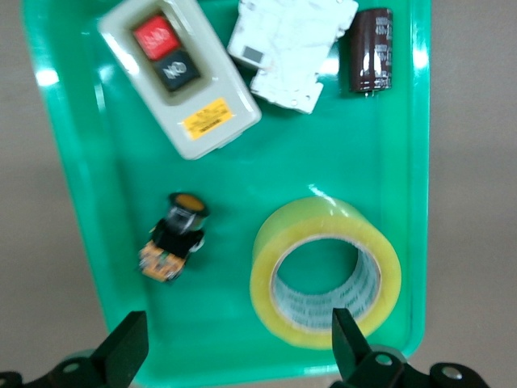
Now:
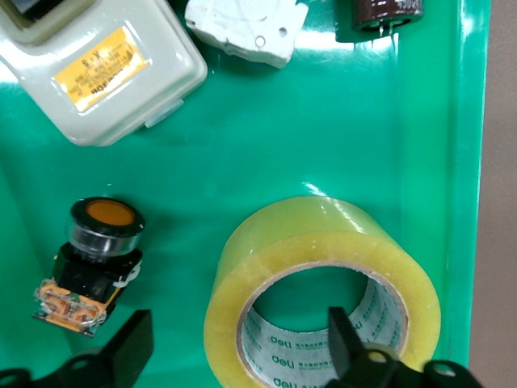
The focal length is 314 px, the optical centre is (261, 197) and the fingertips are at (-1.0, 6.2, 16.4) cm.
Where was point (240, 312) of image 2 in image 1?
[274, 267]
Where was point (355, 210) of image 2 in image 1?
[347, 205]
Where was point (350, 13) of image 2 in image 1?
[348, 82]
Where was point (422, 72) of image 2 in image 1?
[392, 119]
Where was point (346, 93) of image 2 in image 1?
[344, 130]
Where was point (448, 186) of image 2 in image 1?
[408, 192]
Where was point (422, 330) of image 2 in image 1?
[389, 283]
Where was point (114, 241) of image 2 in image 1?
[193, 219]
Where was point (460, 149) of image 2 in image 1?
[414, 168]
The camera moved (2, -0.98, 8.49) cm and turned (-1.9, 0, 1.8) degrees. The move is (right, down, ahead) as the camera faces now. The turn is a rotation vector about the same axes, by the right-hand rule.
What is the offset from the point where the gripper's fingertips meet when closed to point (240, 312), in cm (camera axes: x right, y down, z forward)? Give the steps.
In image 1: (274, 267)
Lens distortion: small
Without the rotation = (274, 267) rotated by (1.9, 0, -1.8) degrees = (276, 256)
Disparity in y = 256 - 312 = -56 px
Pixels from centre = 256 - 197 = 59 px
Depth = (focal length * move down - pixels from centre * move ahead) / disparity = (314 * (-0.98) - 59 * 8.49) / (-56) = (-307.72 - 500.91) / (-56) = -808.63 / (-56) = 14.4 cm
Right of the camera = (x - centre x) * depth / focal length = (240 - 261) * 14.4 / 314 = -1.0 cm
Down from the camera = (y - centre y) * depth / focal length = (312 - 197) * 14.4 / 314 = 5.3 cm
From the fingertips = (right, down, depth) - fingertips = (-1.0, 5.3, 14.4) - (-1.0, 6.2, 16.4) = (0.0, -0.9, -2.0) cm
Between the fingers? maybe
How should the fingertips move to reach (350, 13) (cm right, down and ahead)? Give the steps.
In image 1: (348, 82)
Lens distortion: small
Without the rotation = (348, 82) rotated by (1.9, 0, -1.8) degrees = (345, 67)
Disparity in y = 67 - 13 = 54 px
Pixels from centre = 67 - 197 = -130 px
Depth = (focal length * move down - pixels from centre * move ahead) / disparity = (314 * (-0.98) - (-130) * 8.49) / 54 = (-307.72 - (-1103.7)) / 54 = 795.98 / 54 = 14.7 cm
Right of the camera = (x - centre x) * depth / focal length = (350 - 261) * 14.7 / 314 = 4.2 cm
Down from the camera = (y - centre y) * depth / focal length = (13 - 197) * 14.7 / 314 = -8.6 cm
From the fingertips = (right, down, depth) - fingertips = (4.2, -8.6, 14.7) - (-1.0, 6.2, 16.4) = (5.2, -14.8, -1.7) cm
Between the fingers? no
